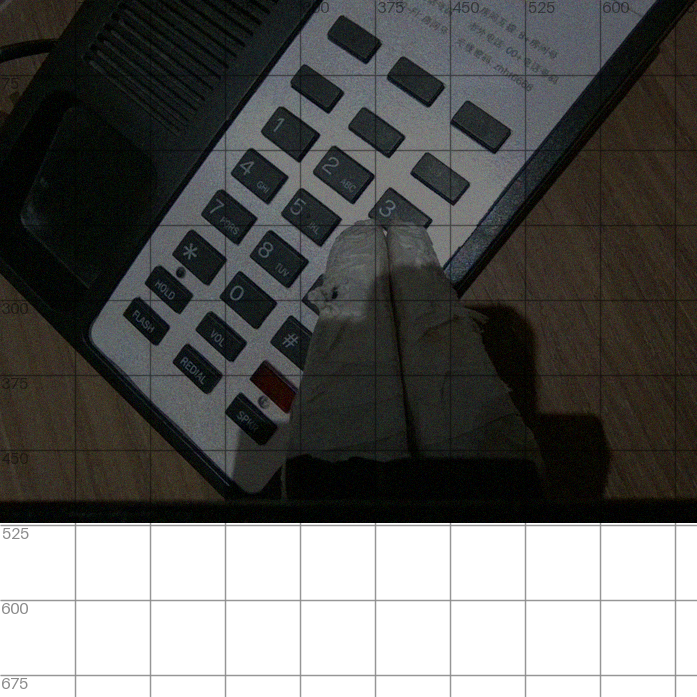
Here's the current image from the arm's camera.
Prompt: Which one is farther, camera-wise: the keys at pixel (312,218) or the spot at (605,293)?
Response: the spot at (605,293)

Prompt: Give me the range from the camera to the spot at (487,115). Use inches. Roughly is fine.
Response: 5 inches

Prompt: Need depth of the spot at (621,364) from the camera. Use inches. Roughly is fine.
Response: 6 inches

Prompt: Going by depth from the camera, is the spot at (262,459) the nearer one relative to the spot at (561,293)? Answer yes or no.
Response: yes

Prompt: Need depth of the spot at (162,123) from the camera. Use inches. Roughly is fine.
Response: 6 inches

